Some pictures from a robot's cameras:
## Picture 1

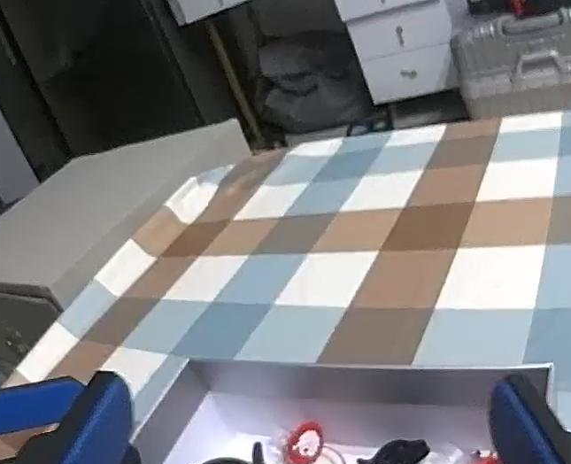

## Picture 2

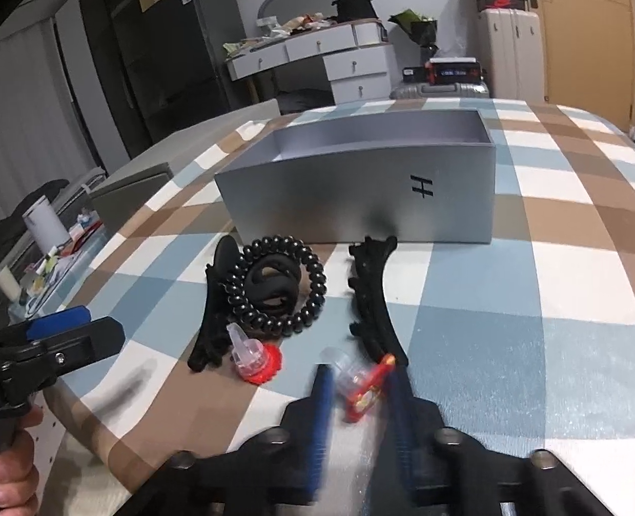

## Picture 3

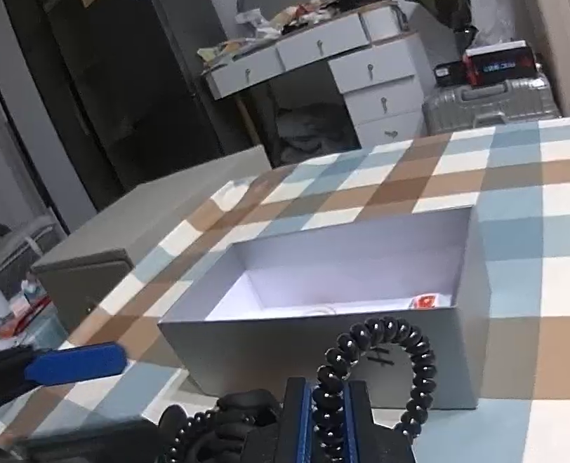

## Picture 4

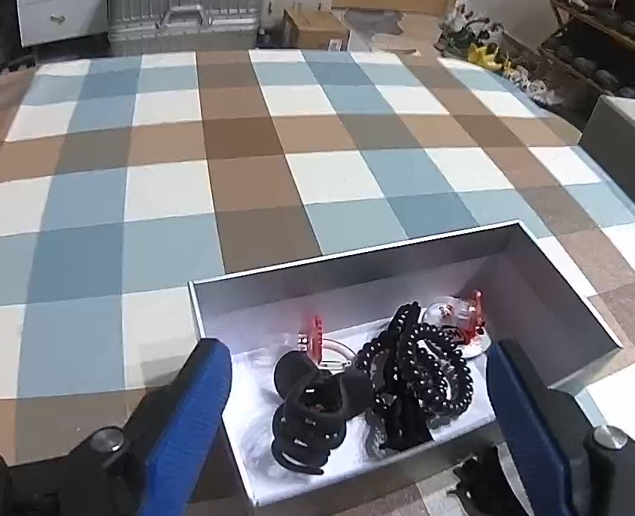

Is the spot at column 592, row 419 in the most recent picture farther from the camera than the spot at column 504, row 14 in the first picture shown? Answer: No
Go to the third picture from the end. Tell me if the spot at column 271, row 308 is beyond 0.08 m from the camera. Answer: Yes
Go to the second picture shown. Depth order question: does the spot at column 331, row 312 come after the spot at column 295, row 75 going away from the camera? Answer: No
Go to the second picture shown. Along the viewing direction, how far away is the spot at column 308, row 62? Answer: About 1.90 m
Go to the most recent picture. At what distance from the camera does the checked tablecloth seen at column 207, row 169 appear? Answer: About 0.34 m
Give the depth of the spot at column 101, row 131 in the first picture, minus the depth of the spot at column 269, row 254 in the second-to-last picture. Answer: 2.08 m
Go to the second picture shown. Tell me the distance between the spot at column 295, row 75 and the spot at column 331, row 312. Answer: About 2.28 m
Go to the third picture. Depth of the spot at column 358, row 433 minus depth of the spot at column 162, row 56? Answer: About -1.90 m
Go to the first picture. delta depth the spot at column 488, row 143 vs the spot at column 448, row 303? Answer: About 0.16 m
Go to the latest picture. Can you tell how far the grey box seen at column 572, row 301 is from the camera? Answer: About 0.21 m
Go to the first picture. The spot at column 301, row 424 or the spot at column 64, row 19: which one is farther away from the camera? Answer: The spot at column 64, row 19
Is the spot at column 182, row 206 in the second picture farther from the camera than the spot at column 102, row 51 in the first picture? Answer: No
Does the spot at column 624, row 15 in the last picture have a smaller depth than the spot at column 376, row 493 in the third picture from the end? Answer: No
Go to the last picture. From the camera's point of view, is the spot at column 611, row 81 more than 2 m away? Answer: No
